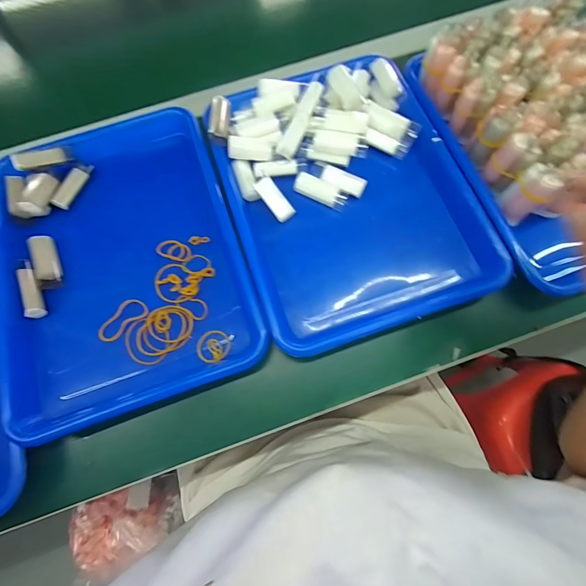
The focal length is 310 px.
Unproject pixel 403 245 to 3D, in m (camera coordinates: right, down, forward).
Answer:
(0.122, -0.053, 0.341)

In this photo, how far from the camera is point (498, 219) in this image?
0.31m

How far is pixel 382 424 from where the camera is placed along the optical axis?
45.8 centimetres

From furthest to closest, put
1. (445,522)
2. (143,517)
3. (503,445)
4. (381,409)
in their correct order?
(143,517) → (503,445) → (381,409) → (445,522)

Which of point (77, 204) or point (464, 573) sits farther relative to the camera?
point (77, 204)

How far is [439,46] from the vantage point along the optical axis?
0.34m

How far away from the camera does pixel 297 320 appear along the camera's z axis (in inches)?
12.68

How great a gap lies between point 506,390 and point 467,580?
57.2 centimetres

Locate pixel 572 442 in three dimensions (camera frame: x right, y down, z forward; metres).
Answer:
(0.288, 0.155, 0.317)

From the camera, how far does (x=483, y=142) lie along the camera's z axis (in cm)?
32.6

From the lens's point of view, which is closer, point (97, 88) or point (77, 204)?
point (77, 204)

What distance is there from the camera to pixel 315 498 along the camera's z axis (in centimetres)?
25.6

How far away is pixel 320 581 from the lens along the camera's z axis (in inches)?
7.89

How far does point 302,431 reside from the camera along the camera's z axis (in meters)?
0.47

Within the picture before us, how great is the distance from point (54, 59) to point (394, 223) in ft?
5.73

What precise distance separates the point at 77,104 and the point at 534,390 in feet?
7.00

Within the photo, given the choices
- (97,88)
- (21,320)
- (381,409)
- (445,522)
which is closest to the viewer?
(445,522)

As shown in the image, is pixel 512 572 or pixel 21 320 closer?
pixel 512 572

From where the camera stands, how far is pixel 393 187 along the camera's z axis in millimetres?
359

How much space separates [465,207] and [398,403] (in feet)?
0.94

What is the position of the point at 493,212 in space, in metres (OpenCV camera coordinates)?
(0.206, -0.083, 0.317)

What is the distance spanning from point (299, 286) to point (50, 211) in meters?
0.30

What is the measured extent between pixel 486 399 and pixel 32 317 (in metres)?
0.79
